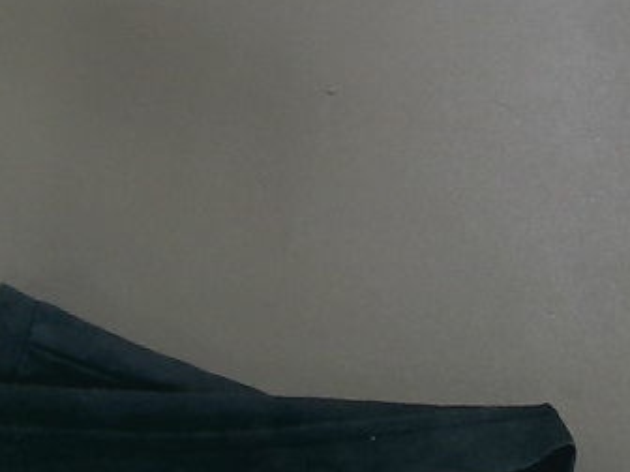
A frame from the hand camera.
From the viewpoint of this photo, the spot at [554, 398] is 28cm away.
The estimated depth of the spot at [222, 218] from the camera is 32cm.
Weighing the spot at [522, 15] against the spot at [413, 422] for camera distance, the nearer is the spot at [413, 422].
